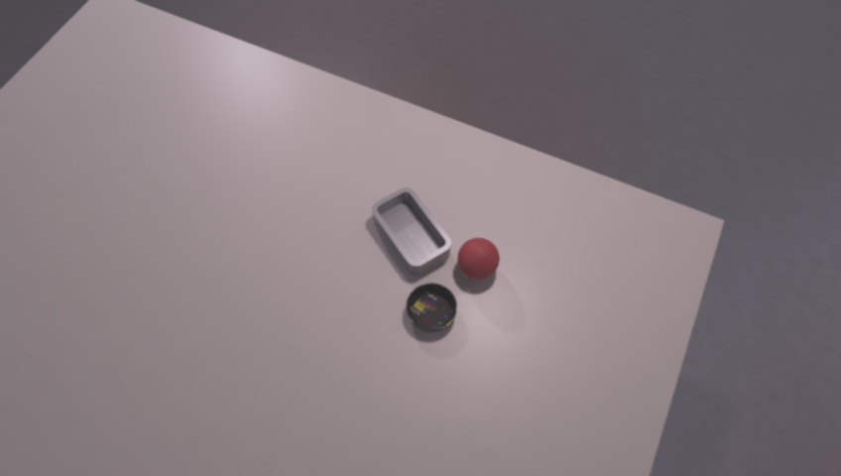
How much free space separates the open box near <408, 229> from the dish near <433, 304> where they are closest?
0.025 meters.
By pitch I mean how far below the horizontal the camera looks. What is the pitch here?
62 degrees.
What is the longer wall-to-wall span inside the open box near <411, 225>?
0.120 meters.
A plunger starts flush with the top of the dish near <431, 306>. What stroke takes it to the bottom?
0.021 meters.
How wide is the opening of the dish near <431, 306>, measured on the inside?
0.075 meters.
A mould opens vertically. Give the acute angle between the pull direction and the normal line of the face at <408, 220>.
0 degrees.
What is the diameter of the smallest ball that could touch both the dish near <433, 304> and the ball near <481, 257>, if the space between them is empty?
0.035 meters.
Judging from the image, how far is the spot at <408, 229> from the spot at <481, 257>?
0.149 meters.
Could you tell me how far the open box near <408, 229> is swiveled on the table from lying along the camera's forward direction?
33 degrees.
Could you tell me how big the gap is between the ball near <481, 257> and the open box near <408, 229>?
0.015 meters.
